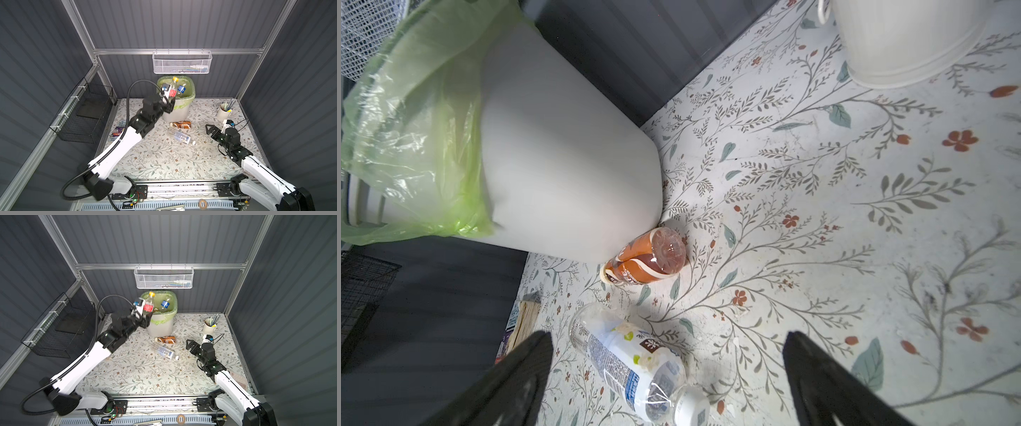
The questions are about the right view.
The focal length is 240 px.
hand lateral shift for the white cup @ (904, 37): Right 18.2 cm.
fingertip-to-bin @ (561, 166) distance: 22.3 cm.
the brown-labelled bottle @ (646, 258) left-right relation to gripper: Left.
sideways and up-down end effector shift to the white-and-blue label @ (632, 365): Left 3.4 cm, down 15.0 cm.
